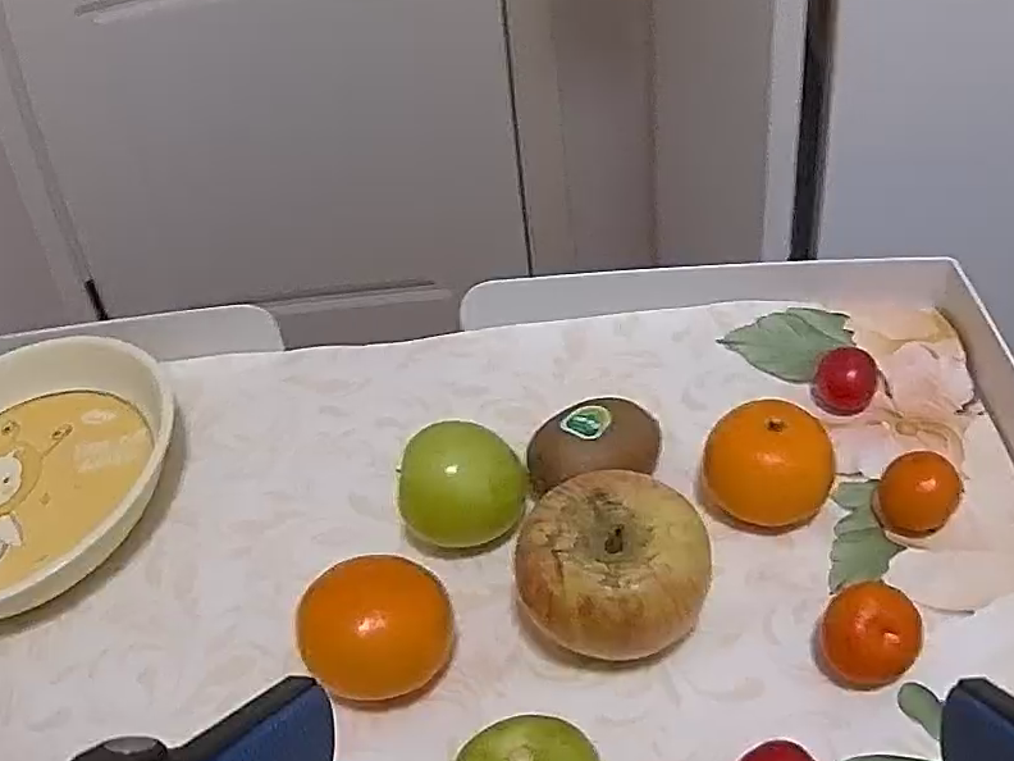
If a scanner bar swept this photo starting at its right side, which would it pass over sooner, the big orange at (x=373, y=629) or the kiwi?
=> the kiwi
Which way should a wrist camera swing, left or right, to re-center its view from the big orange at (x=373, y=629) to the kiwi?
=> right
